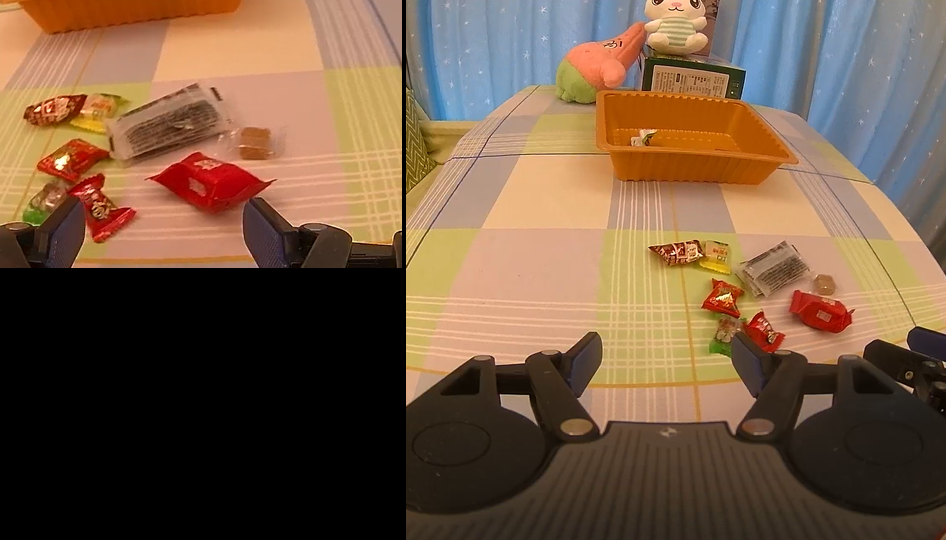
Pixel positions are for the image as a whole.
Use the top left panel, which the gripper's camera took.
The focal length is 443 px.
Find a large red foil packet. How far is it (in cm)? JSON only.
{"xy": [212, 183], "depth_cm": 24.3}
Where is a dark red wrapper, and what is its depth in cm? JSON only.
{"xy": [54, 111], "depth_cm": 34.5}
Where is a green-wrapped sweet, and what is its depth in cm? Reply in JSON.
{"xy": [43, 199], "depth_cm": 27.2}
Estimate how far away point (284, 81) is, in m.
0.351
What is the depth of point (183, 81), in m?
0.372
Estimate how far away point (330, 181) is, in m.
0.265
